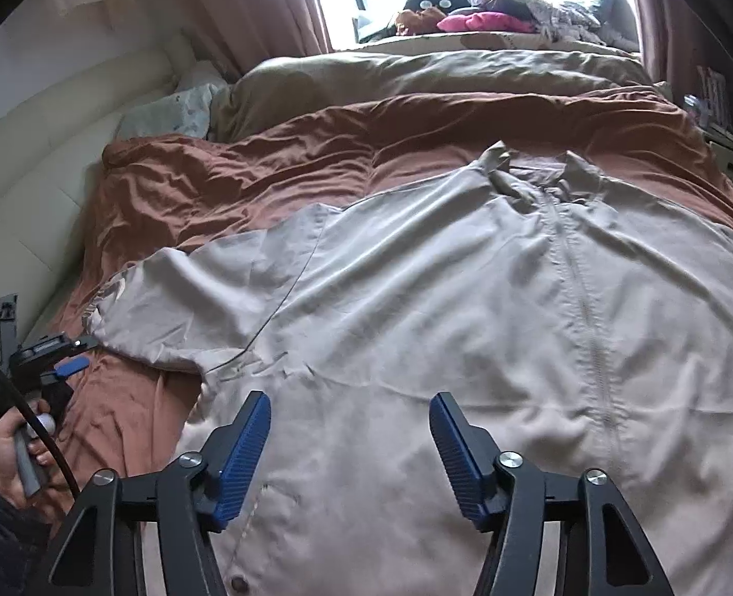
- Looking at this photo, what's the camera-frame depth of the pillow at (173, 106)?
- About 89.2cm.
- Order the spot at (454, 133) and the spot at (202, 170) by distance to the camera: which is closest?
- The spot at (454, 133) is in front.
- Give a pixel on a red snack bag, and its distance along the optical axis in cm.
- I can't find the red snack bag in this picture.
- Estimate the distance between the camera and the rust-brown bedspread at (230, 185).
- Close to 66.5cm.
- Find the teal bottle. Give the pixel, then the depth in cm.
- I don't see any teal bottle in this image.
